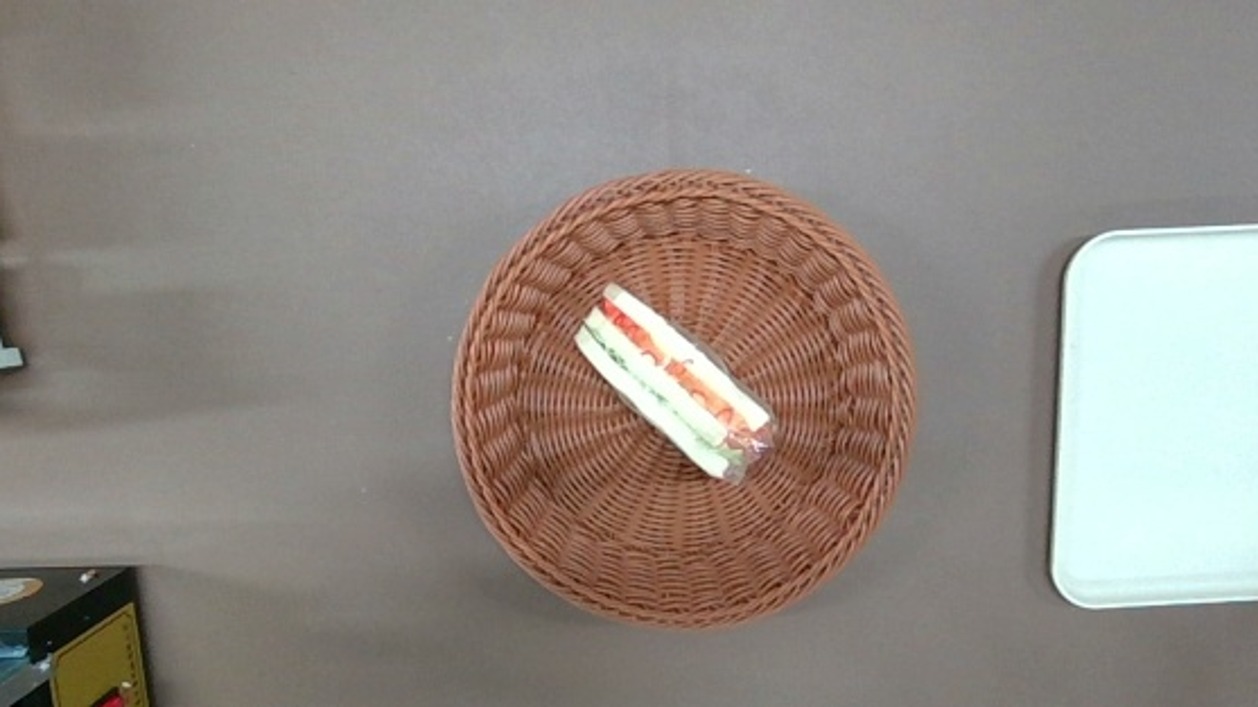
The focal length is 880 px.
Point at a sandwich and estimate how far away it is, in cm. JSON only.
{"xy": [676, 382], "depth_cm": 50.6}
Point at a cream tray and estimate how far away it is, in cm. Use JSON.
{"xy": [1216, 412], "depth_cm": 60.6}
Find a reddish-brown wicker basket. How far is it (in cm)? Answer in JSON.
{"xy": [516, 459], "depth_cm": 59.1}
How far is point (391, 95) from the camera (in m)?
0.566
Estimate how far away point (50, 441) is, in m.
0.610
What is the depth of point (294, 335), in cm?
59.6
